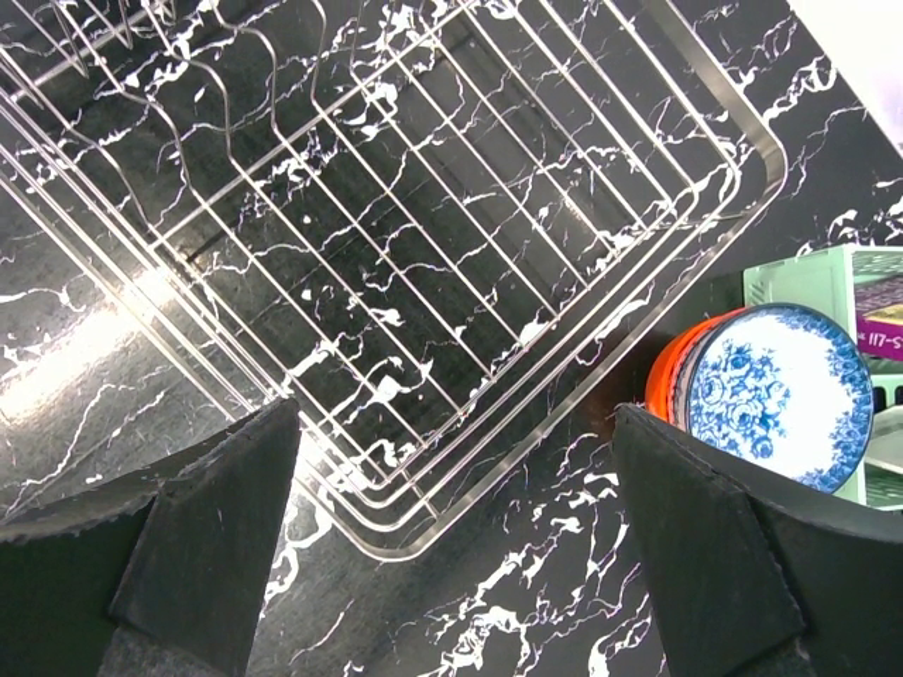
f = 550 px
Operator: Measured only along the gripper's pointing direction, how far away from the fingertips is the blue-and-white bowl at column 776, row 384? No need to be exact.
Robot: Roughly 5 inches ahead of the tips.
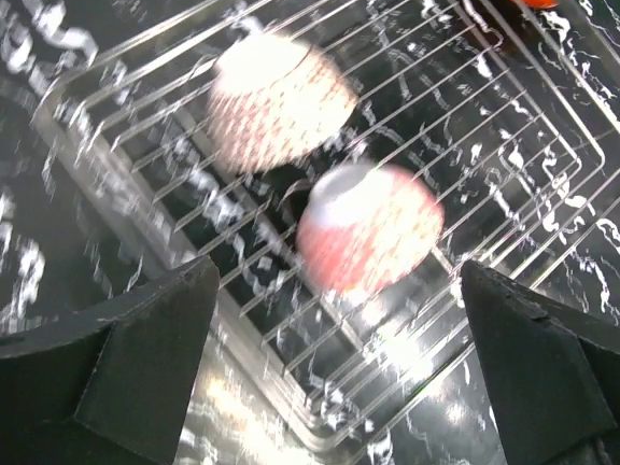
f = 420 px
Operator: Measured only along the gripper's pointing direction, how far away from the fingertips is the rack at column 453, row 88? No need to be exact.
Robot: Roughly 12 inches ahead of the tips.
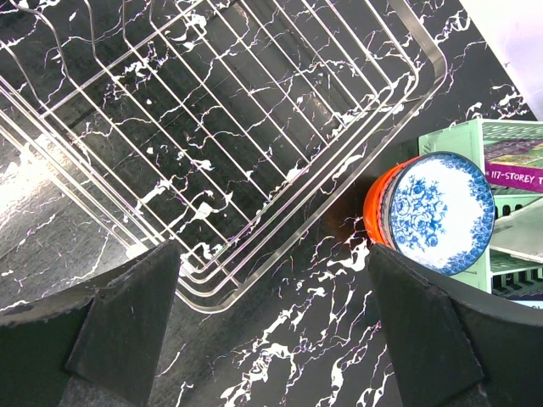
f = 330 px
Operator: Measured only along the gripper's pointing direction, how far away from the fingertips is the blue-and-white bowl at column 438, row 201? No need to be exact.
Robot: Roughly 6 inches ahead of the tips.
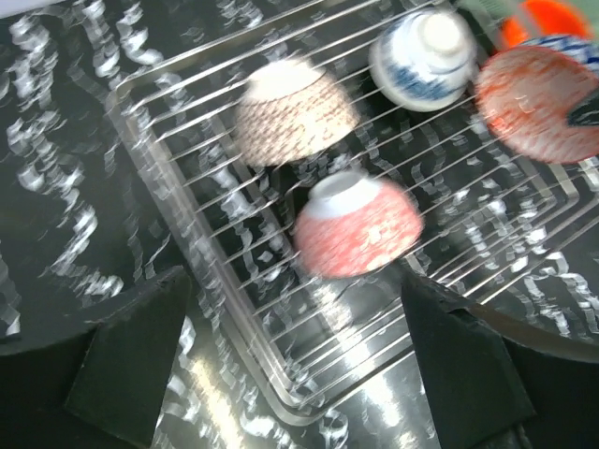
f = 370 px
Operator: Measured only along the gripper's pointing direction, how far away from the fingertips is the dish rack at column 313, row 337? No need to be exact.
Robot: Roughly 3 inches ahead of the tips.
